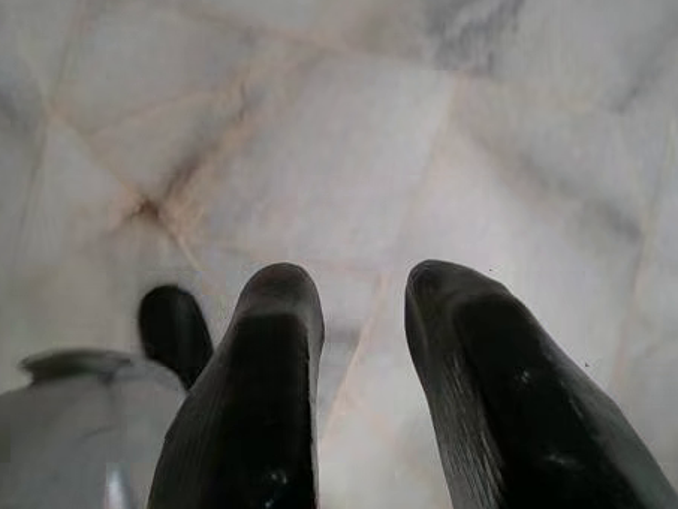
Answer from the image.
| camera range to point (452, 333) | 3.0 inches |
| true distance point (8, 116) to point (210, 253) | 10.4 inches |
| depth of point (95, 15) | 24.9 inches |
